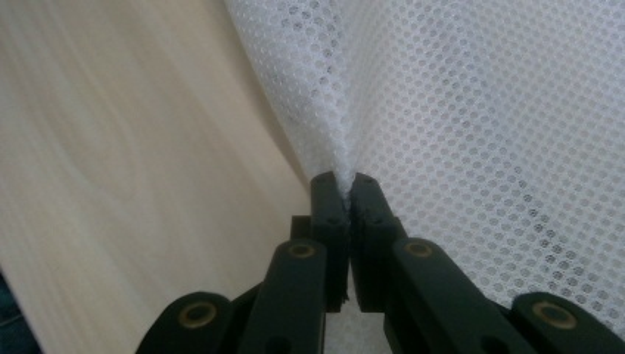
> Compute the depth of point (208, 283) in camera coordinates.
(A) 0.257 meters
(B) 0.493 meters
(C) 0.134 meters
(C)
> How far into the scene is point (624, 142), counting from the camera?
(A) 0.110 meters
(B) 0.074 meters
(A)
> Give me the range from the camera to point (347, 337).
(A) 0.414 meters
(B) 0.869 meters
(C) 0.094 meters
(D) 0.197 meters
(C)
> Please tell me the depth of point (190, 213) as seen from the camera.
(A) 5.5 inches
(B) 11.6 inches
(A)
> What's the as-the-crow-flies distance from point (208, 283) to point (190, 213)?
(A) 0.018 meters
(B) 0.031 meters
(B)
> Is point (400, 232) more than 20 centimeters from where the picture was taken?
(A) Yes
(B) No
(B)
